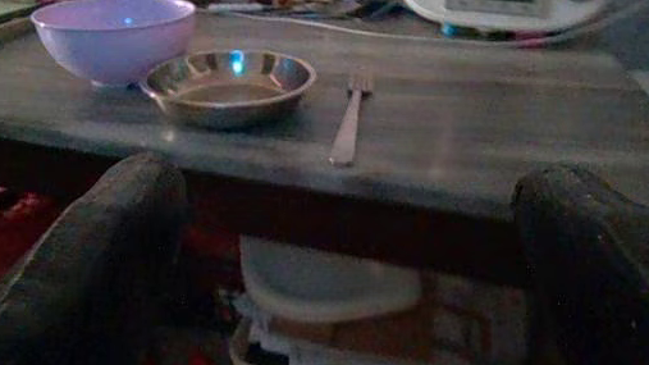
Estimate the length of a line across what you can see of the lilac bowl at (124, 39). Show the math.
Actual size ≈ 12.0 cm
Opposite edges: (44, 44), (191, 36)
Size in the image = √((191 − 44)² + (44 − 36)²) = 147 px
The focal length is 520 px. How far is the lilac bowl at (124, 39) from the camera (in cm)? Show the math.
Depth = focal length × actual size / size in the image = 520 × 12.0 / 147 = 42.4 cm
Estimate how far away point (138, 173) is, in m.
0.090
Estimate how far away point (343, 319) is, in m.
0.772
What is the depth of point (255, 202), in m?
0.360
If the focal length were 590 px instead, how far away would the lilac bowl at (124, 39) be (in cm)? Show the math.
Depth = focal length × actual size / size in the image = 590 × 12.0 / 147 = 48.2 cm
